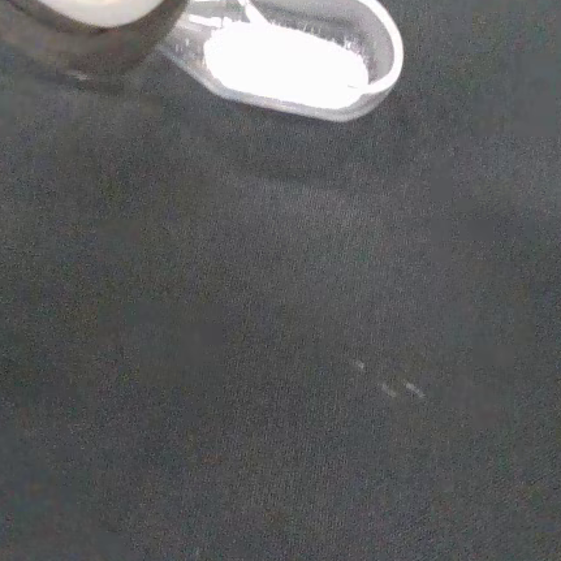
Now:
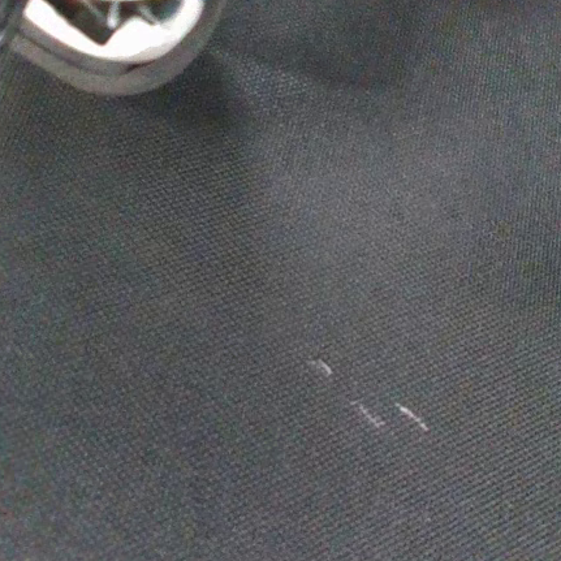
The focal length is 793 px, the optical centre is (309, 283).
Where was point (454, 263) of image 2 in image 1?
[441, 294]
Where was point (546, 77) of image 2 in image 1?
[496, 168]
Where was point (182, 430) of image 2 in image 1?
[285, 403]
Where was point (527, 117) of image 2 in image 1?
[485, 196]
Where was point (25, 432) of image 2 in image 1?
[199, 409]
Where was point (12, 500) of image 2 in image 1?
[197, 446]
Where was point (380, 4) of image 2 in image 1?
[384, 133]
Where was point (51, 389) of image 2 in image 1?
[210, 385]
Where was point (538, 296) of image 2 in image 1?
[496, 310]
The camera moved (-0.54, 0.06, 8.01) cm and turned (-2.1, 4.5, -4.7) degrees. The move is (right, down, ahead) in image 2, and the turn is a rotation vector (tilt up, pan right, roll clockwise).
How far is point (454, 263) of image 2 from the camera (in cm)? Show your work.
In image 1: (441, 294)
Lens distortion: small
With the camera's turn undone = (441, 294) rotated by (2.1, -4.5, 4.7) degrees = (378, 273)
Disparity in x = 378 - 454 = -76 px
Pixels from centre = 378 - 309 = 69 px
Depth = (focal length · move right - pixels from centre · move ahead) / disparity = (793 · (-0.54) - 69 · 8.01) / (-76) = (-428.22 - 552.69) / (-76) = -980.91 / (-76) = 12.9 cm
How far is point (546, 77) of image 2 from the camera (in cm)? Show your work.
In image 1: (496, 168)
Lens distortion: small
With the camera's turn undone = (496, 168) rotated by (2.1, -4.5, 4.7) degrees = (442, 153)
Disparity in x = 442 - 546 = -104 px
Pixels from centre = 442 - 309 = 133 px
Depth = (focal length · move right - pixels from centre · move ahead) / disparity = (793 · (-0.54) - 133 · 8.01) / (-104) = (-428.22 - 1065.33) / (-104) = -1493.55 / (-104) = 14.4 cm
